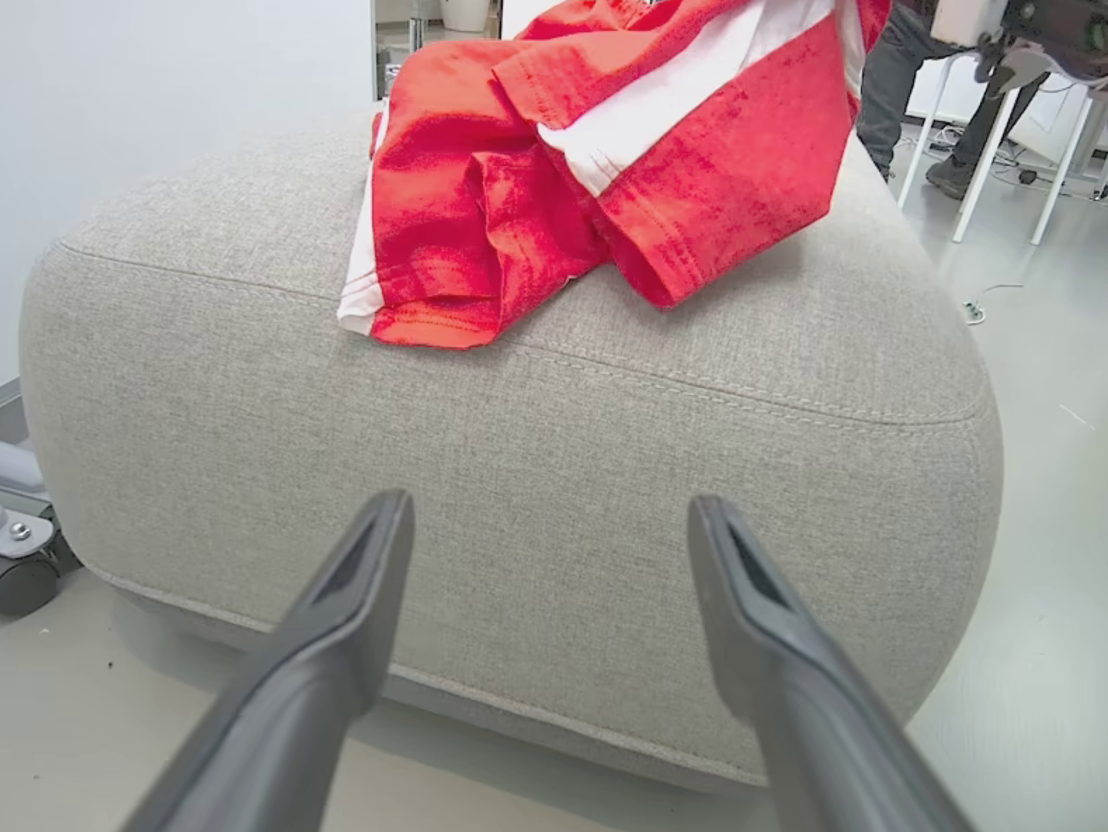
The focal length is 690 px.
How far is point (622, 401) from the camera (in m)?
0.30
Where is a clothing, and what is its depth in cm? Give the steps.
Position in the image: (624, 138)
Endpoints: (371, 172), (837, 172)
Size in the image = 837 - 371 = 466 px
Actual size: about 21.8 cm
Depth = focal length * actual size / size in the image = 690 * 21.8 / 466 = 32.3 cm
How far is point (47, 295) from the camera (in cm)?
37.6
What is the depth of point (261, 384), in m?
0.34
